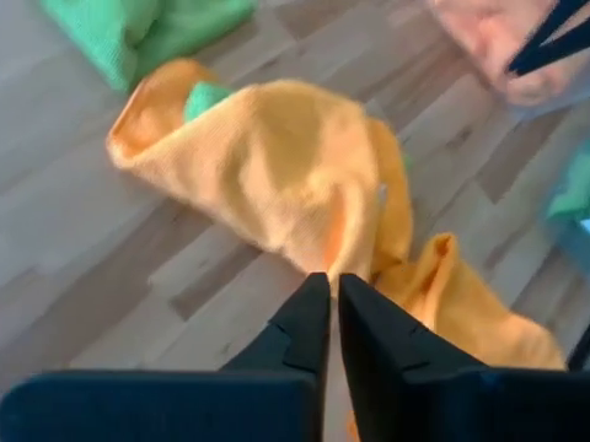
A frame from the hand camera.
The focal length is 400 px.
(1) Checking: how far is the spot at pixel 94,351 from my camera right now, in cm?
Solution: 27.8
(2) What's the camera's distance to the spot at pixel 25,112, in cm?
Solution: 29.2
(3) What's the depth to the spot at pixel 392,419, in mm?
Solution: 62
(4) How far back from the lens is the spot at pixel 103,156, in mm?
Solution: 305
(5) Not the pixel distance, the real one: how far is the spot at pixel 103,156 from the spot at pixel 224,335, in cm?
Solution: 16.6
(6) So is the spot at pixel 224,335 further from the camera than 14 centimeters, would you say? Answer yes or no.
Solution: yes
